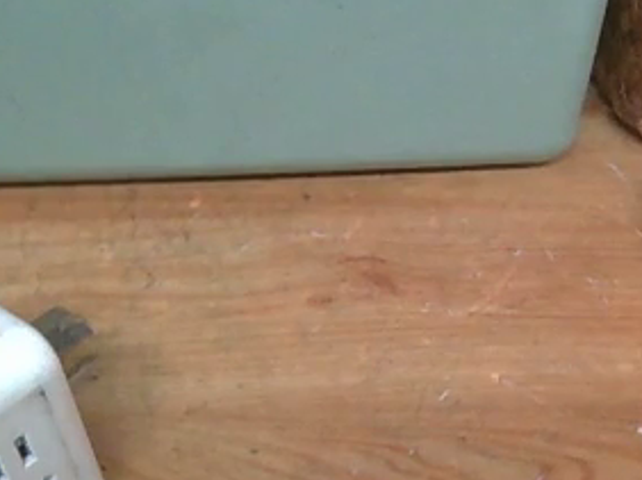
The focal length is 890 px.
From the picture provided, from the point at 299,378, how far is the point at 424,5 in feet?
0.388

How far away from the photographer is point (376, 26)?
0.909 ft

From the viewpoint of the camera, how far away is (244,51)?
286 millimetres

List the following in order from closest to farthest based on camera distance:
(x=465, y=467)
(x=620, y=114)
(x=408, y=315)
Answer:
(x=465, y=467) < (x=408, y=315) < (x=620, y=114)

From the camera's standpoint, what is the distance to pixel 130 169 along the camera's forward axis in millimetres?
323

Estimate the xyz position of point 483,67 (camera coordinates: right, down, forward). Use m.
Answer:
(0.053, -0.057, 0.286)

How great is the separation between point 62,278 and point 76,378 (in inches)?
1.84

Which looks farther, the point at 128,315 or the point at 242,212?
the point at 242,212

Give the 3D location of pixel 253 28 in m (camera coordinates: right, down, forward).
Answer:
(-0.020, -0.065, 0.279)

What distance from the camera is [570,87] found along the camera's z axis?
11.48 inches

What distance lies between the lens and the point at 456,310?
0.868ft

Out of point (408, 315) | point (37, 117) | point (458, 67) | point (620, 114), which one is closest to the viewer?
point (408, 315)

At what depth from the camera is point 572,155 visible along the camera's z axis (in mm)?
326

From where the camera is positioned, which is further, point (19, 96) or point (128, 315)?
point (19, 96)

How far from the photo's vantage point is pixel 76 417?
0.662ft

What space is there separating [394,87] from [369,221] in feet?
0.151

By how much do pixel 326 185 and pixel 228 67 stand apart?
0.187 ft

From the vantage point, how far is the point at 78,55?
29.0 cm

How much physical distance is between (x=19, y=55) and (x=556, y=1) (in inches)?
6.55

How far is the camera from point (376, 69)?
289 mm

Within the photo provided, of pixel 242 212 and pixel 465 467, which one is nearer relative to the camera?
pixel 465 467

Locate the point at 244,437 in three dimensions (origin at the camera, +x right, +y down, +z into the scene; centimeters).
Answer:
(-1.9, 5.1, 23.4)

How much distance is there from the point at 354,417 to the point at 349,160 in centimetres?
11.0
